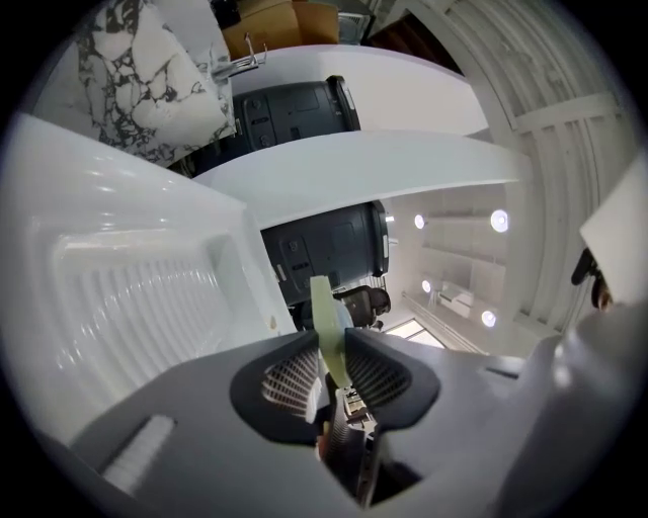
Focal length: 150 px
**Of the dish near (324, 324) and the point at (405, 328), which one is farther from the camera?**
The point at (405, 328).

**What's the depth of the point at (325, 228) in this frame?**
Approximately 0.718 meters.

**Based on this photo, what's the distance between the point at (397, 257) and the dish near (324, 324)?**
Approximately 6.568 meters.

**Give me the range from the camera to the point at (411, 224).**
Approximately 5.637 meters.

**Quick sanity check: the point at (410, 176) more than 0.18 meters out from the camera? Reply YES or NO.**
YES.

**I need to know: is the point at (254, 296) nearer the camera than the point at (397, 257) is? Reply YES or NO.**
YES.

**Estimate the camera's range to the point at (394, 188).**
Approximately 0.424 meters.

